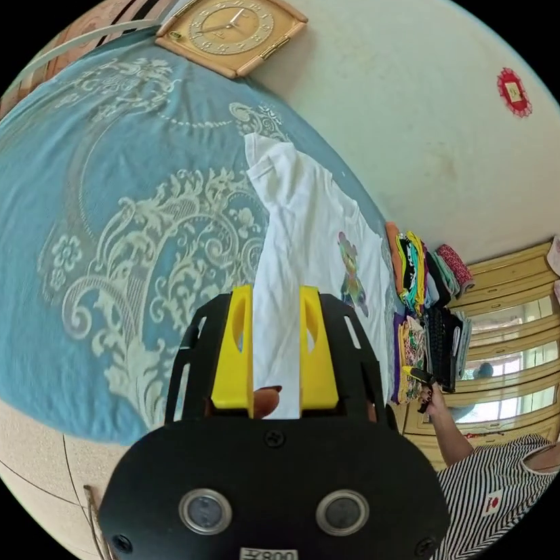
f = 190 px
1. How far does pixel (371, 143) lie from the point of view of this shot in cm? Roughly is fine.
~75 centimeters
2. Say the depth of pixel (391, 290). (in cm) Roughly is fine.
~92 centimeters
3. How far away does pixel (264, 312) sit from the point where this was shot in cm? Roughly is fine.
~31 centimeters
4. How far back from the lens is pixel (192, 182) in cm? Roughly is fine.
~29 centimeters
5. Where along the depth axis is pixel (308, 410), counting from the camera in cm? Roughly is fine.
~6 centimeters
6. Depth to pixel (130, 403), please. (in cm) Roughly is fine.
~15 centimeters
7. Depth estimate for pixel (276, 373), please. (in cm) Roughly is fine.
~31 centimeters
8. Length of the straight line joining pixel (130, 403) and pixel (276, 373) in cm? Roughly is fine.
~23 centimeters
